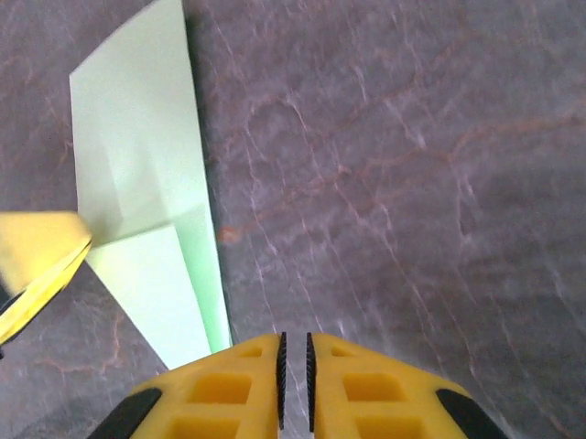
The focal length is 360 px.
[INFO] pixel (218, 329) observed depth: 14.2 centimeters.
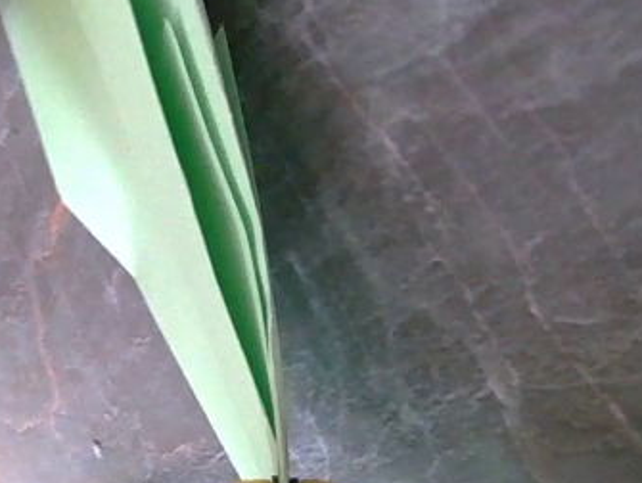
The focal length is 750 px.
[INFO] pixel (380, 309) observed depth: 10.0 centimeters.
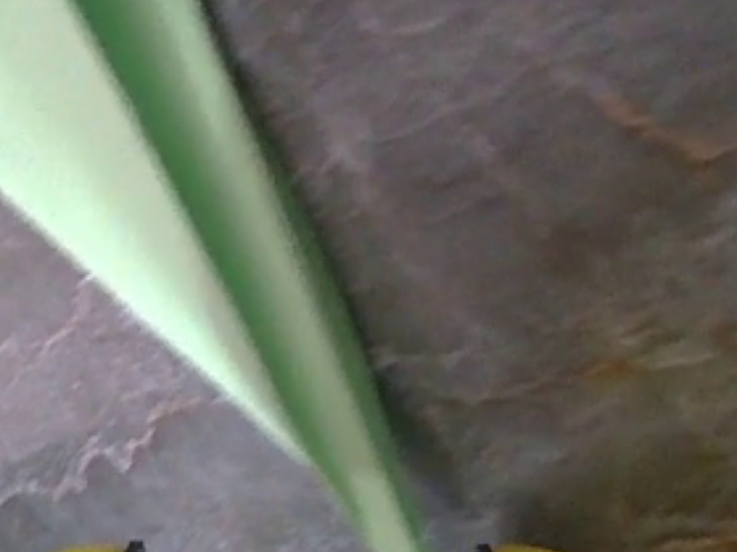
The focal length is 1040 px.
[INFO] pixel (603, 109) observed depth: 6.9 centimeters.
